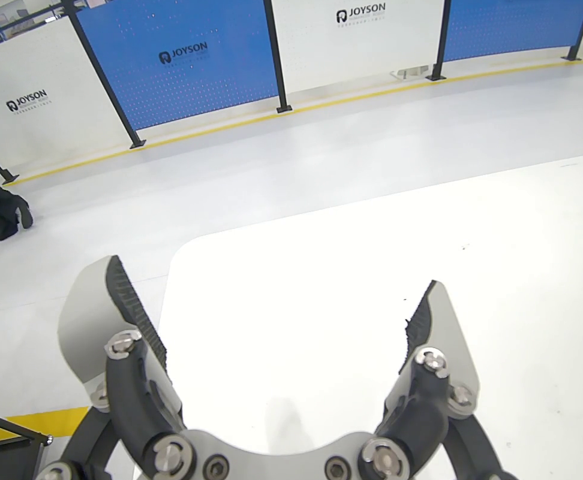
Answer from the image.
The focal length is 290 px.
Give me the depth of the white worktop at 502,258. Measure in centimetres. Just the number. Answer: 34.1
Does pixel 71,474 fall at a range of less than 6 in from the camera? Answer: yes
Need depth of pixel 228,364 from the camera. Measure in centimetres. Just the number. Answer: 28.6
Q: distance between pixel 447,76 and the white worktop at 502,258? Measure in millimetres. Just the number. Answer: 2963
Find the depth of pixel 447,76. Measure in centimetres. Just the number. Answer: 266.3
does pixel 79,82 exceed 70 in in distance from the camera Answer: yes
